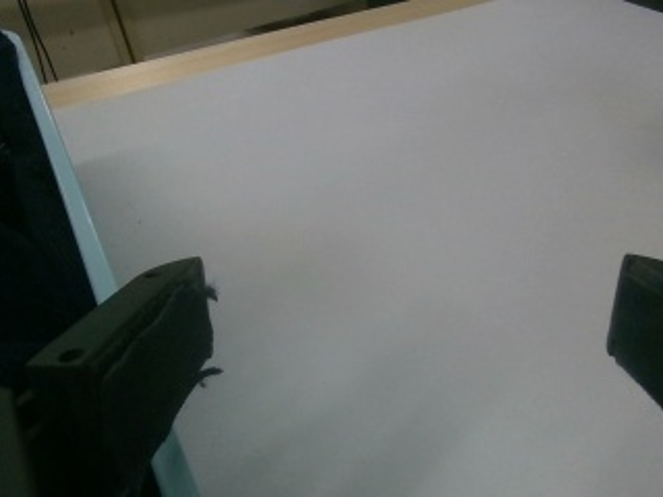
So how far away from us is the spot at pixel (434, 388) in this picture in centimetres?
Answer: about 18.8 centimetres
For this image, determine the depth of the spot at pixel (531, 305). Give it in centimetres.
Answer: about 21.6 centimetres
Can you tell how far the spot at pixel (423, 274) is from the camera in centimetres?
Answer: about 23.3 centimetres
